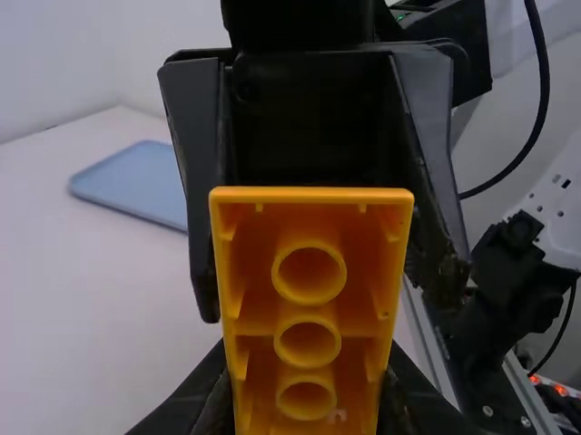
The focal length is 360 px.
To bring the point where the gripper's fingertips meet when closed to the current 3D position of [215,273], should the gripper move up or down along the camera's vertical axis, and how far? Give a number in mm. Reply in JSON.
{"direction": "up", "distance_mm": 24}

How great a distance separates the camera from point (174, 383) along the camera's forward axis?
1.038 ft

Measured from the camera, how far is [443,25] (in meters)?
0.191

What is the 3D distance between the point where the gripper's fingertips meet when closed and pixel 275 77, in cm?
8.7

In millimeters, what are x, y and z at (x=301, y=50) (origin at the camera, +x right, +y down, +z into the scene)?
(1, -62, 127)

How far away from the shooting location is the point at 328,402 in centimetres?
7.8

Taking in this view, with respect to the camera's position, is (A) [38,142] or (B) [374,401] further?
(A) [38,142]

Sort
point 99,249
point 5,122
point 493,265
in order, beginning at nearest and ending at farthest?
point 493,265
point 99,249
point 5,122

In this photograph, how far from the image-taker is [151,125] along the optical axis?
32.79 inches

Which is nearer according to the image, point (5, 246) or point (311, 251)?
point (311, 251)

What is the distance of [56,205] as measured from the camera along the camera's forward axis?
469mm

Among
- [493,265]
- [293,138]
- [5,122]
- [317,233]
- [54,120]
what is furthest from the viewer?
[54,120]

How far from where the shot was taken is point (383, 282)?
0.067m

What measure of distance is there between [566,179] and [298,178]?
29.8 centimetres

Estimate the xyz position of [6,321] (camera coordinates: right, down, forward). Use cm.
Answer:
(-26.0, 8.9, 31.3)

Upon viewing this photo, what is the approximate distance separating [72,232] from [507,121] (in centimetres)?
82.0

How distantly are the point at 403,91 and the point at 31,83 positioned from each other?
724 millimetres

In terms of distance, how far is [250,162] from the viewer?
13.8 cm

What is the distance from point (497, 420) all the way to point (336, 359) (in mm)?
376

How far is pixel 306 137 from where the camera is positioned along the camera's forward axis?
134mm

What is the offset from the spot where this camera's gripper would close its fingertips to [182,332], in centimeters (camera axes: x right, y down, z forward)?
(-12.0, 8.1, 27.1)

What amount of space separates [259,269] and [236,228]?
0.011 meters

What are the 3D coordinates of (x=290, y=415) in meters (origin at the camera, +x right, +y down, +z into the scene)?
(-0.002, 0.043, 0.077)

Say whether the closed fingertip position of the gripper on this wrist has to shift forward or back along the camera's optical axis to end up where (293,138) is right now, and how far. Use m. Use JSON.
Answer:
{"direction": "forward", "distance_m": 0.039}

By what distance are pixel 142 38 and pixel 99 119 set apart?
8.22 inches

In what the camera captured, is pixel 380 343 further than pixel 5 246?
No

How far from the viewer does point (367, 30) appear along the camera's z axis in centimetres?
13.1
